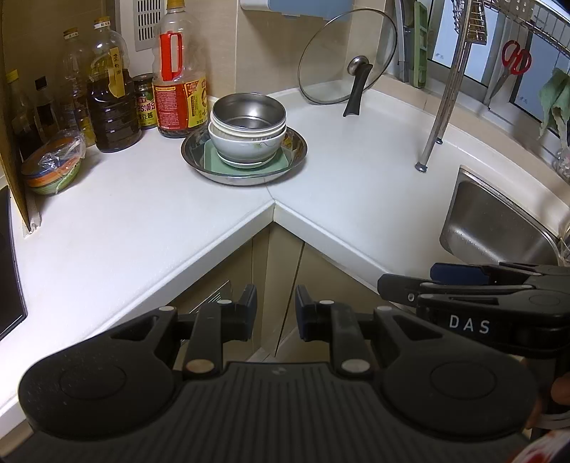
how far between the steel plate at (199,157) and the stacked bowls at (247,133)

0.11 m.

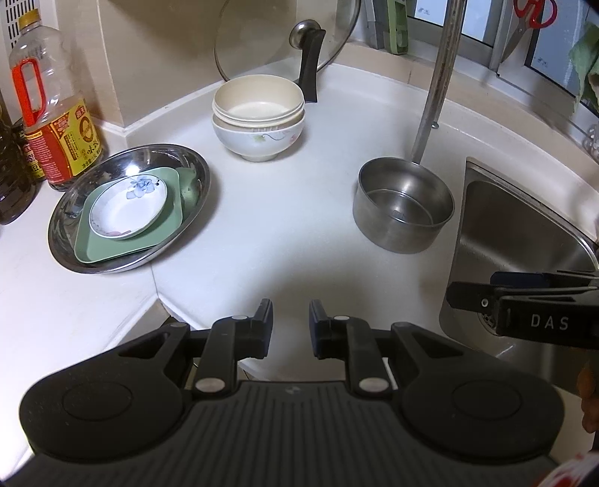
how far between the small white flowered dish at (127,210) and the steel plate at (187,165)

0.09 m.

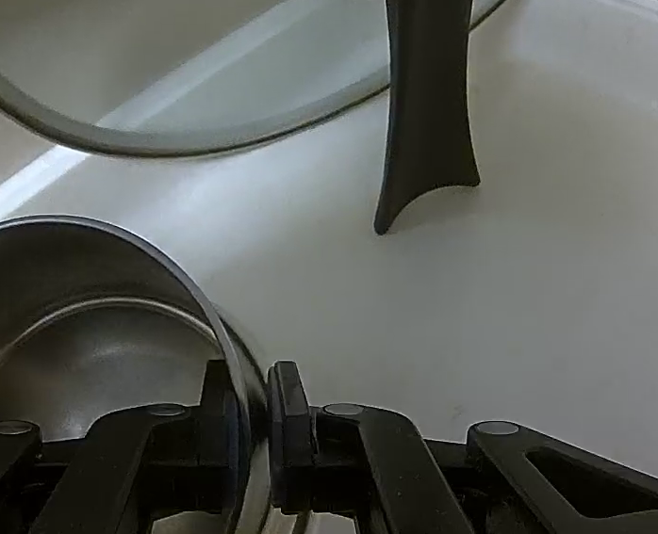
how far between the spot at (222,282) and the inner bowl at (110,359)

0.15 m.

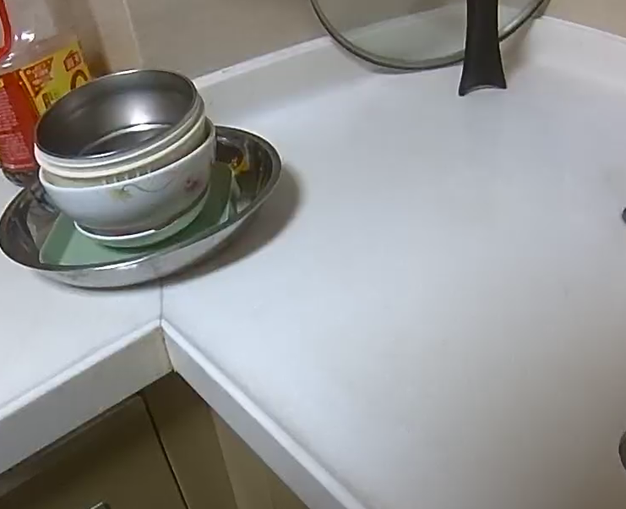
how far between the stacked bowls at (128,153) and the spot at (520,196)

0.29 m.

